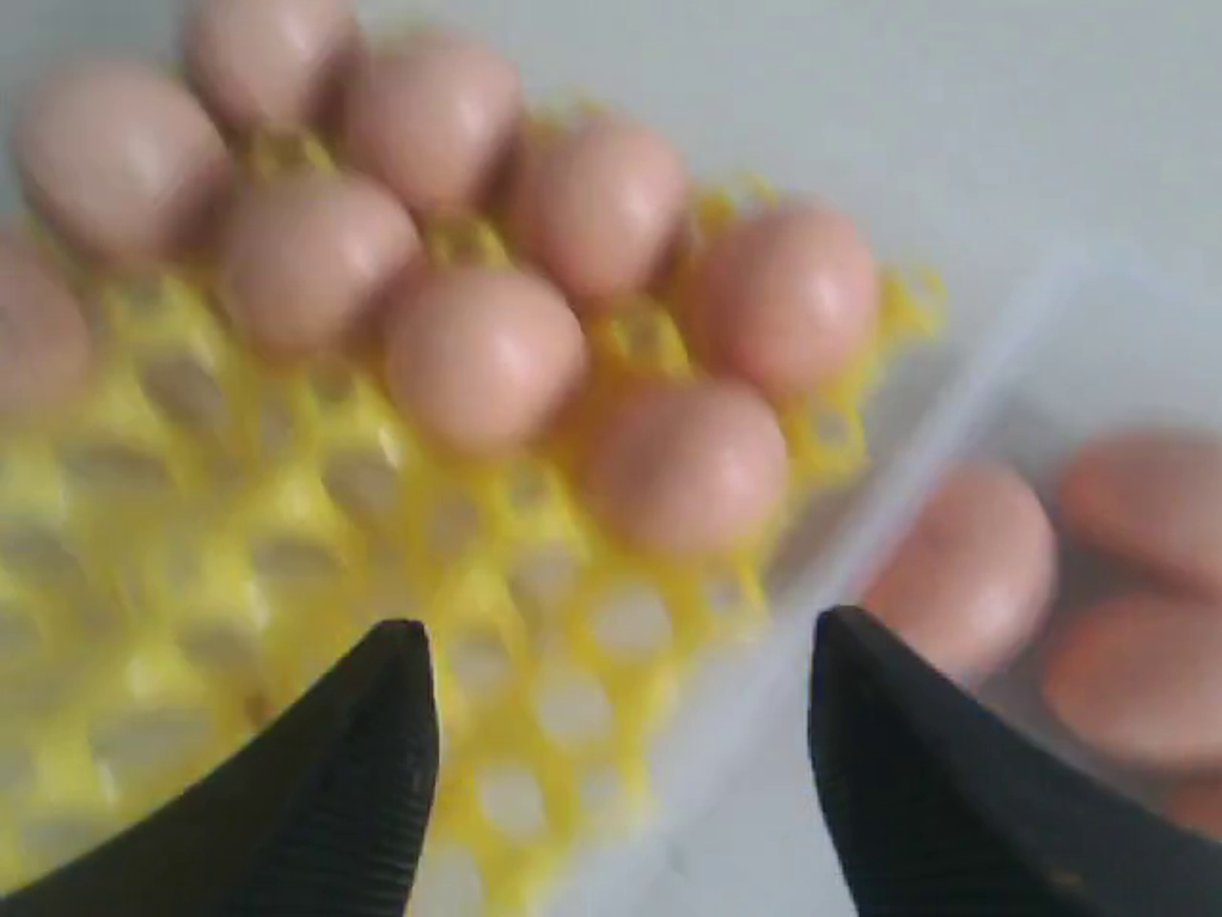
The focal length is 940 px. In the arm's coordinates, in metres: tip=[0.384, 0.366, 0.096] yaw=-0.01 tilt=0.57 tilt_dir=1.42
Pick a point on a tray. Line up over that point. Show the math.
Tray: pixel (191, 574)
Spot straight below the gripper: (575, 660)
Gap right in the picture ~ -0.075 m
Gap up in the picture ~ 0.015 m
Picture right, in the arm's axes = (cos(yaw), sin(yaw)) = (cos(-0.01), sin(-0.01)) = (1.000, -0.010)
Picture up, in the arm's axes = (-sin(yaw), cos(yaw)) = (0.010, 1.000)
Move = gap right * picture right + gap up * picture up = -0.075 * (1.000, -0.010) + 0.015 * (0.010, 1.000) = (-0.075, 0.016) m
Goal = tip + move = (0.384, 0.366) + (-0.075, 0.016) = (0.309, 0.382) m
Length of the move = sqrt((-0.075)**2 + 0.016**2) = 0.077 m
Already lined up (within 0.02 m)? 0.077 >= 0.02, so no
